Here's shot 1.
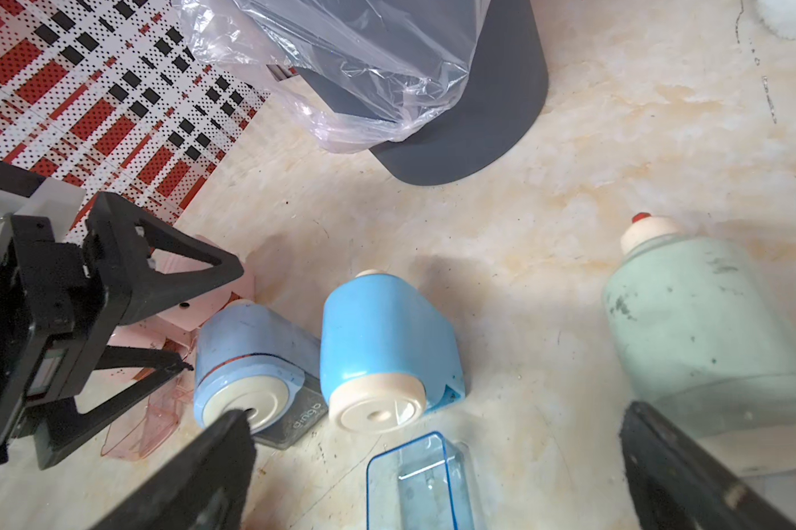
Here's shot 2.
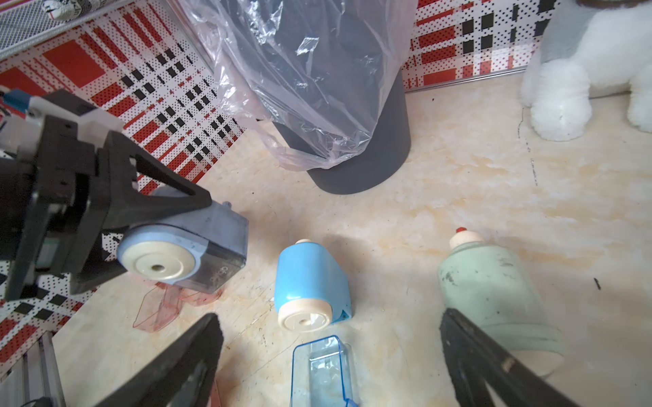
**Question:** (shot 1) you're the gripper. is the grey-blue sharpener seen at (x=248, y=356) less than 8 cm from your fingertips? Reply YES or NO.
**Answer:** NO

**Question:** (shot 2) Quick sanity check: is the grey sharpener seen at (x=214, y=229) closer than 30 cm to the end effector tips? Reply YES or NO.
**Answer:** YES

